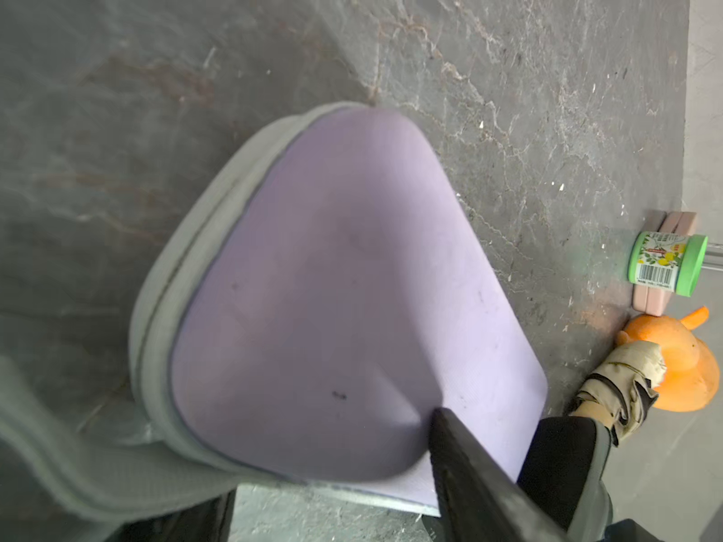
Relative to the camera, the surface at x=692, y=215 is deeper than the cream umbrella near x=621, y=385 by 129 mm.
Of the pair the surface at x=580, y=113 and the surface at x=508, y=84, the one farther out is the surface at x=580, y=113.
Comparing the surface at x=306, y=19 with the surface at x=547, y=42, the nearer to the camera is the surface at x=306, y=19.
